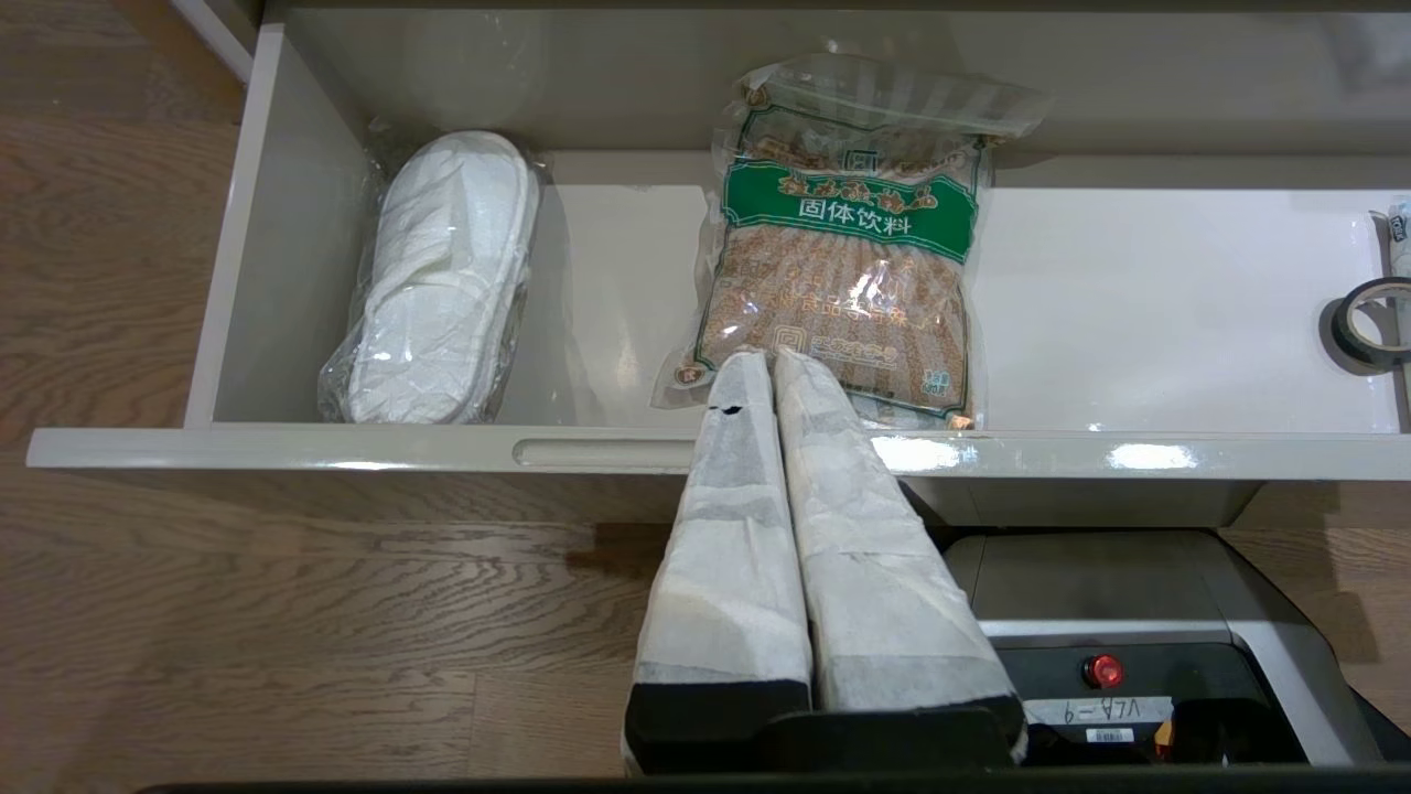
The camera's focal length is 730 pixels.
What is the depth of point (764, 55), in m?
0.477
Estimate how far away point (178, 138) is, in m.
1.058
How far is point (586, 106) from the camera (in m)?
0.538
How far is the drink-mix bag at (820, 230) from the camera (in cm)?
54.6
